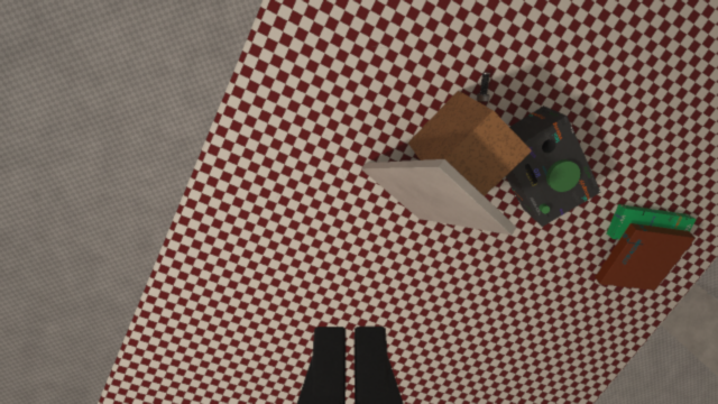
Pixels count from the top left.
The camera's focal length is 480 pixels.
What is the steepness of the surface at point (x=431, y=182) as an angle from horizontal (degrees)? 65°.
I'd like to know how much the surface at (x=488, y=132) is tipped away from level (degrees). 0°.
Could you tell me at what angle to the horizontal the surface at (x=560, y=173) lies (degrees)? 1°.
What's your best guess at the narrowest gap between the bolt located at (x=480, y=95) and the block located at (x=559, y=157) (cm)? 4 cm.
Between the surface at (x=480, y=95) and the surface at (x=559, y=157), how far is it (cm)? 10 cm.
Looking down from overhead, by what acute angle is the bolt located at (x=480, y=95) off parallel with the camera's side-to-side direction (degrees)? 88°.
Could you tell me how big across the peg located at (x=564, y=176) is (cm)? 3 cm.
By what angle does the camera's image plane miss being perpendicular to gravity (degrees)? 24°.
